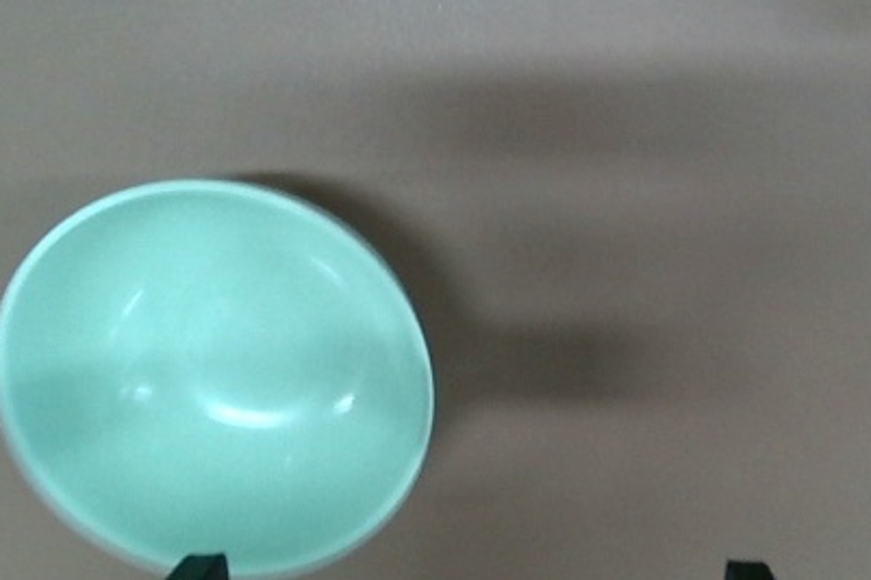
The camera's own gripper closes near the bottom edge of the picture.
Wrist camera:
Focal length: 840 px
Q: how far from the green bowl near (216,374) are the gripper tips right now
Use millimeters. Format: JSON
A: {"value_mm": 184}
